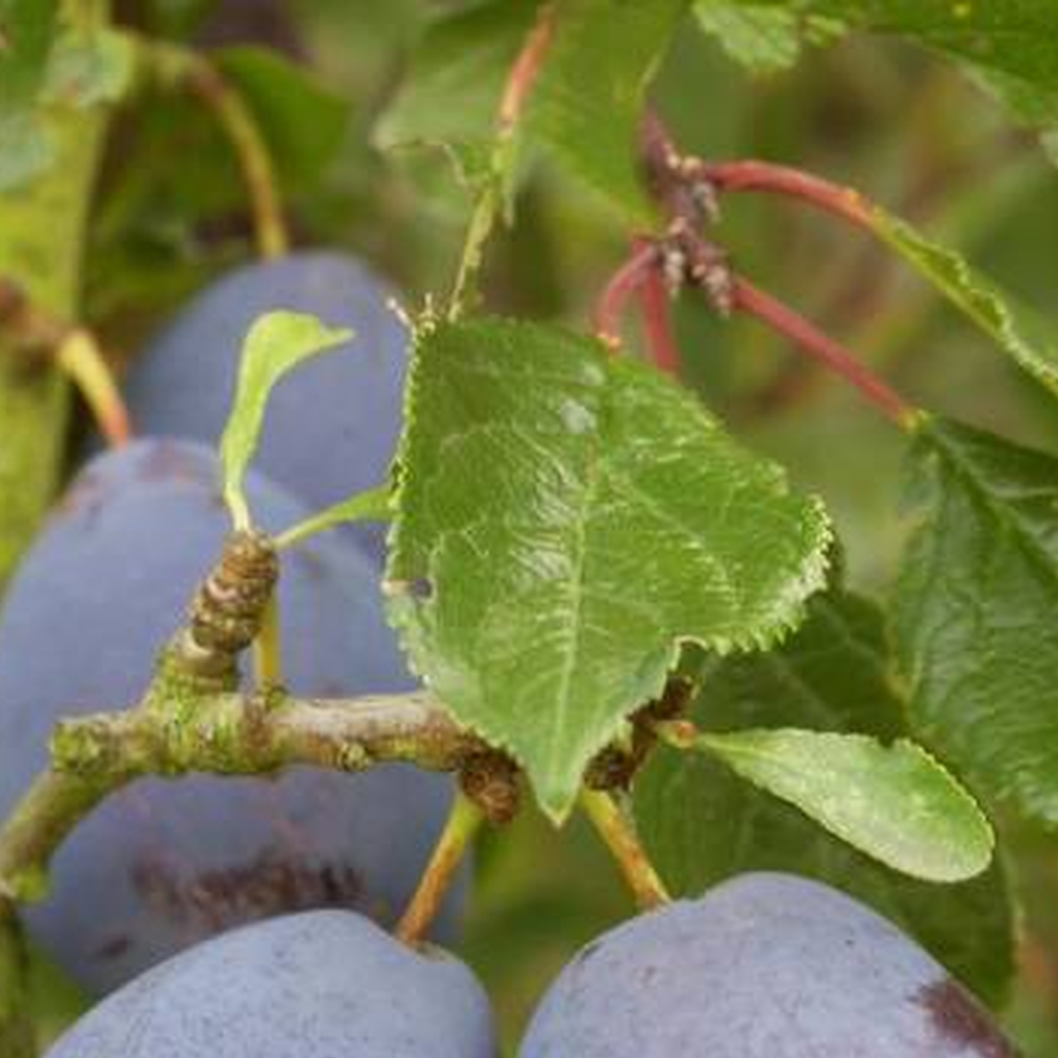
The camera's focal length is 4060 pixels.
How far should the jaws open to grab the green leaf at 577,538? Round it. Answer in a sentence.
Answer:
I'd put it at 3 centimeters.
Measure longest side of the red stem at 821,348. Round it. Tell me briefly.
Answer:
Roughly 2 centimeters at its longest.
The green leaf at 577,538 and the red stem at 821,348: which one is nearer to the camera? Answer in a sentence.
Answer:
The nearer one is the green leaf.
